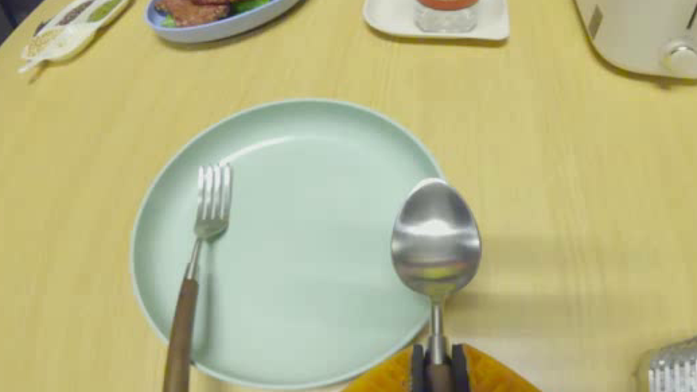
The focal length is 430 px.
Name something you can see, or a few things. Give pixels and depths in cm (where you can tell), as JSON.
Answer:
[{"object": "spoon", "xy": [436, 243], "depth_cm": 16.9}, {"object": "round wooden table", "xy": [622, 183], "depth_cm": 25.9}, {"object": "fork", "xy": [180, 358], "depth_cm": 19.9}, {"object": "small white tray", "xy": [74, 28]}, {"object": "pale green plate", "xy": [294, 243], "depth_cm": 27.2}, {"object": "white square coaster", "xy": [393, 14], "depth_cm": 39.7}]

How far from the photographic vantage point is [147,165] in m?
0.34

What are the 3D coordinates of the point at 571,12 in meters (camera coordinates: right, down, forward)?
(0.223, -0.219, 0.369)

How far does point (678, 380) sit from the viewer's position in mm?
146

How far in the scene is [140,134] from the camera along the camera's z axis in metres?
0.36

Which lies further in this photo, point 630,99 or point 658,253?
point 630,99

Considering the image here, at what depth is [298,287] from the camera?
10.02 inches

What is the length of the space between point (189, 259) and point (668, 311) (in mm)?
306

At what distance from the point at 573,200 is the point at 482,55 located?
0.574 feet

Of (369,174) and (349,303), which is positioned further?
(369,174)

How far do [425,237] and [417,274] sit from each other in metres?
0.02

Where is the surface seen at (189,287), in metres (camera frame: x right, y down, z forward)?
(-0.094, 0.061, 0.235)

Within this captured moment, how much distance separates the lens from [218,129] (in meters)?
0.30

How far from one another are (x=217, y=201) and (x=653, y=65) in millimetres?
372

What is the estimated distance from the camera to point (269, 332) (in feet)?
0.79

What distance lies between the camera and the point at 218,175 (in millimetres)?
304

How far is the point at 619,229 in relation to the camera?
241 millimetres

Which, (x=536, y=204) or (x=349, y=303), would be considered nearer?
(x=349, y=303)
